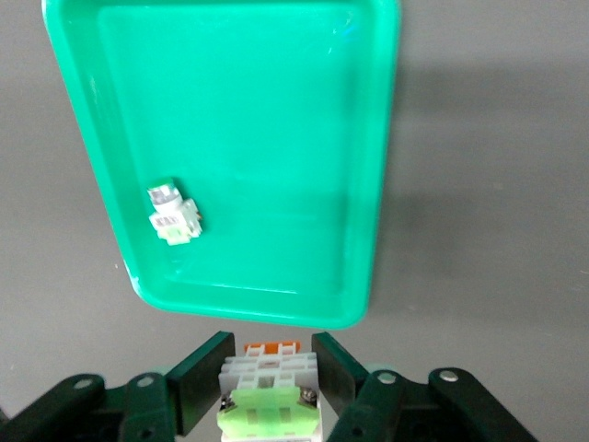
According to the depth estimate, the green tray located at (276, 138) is 13 inches from the camera.
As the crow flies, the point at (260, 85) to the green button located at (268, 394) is 10 inches.
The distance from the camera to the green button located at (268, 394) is 5 inches.
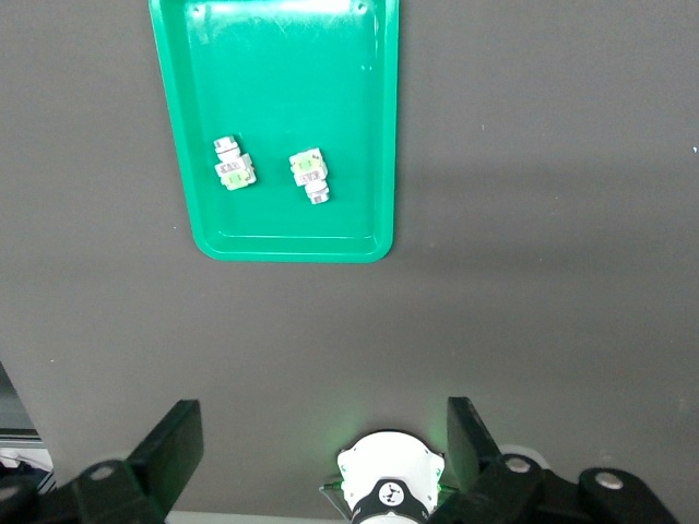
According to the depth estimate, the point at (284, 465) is 31 inches from the camera.
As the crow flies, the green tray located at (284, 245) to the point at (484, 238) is 10 inches.
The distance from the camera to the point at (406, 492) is 26 inches.
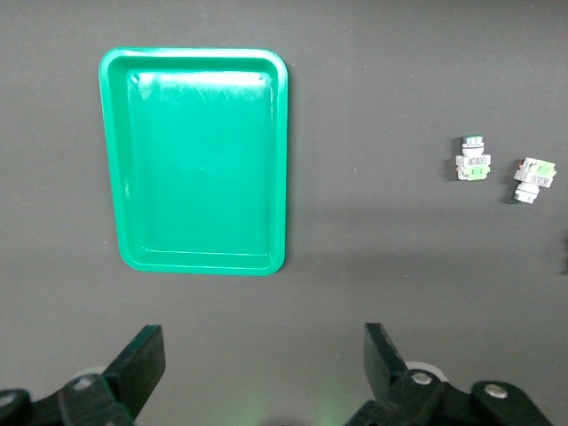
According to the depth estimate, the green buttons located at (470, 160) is 19 inches from the camera.
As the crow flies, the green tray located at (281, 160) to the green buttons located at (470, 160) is 10 inches.
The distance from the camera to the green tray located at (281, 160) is 19 inches.
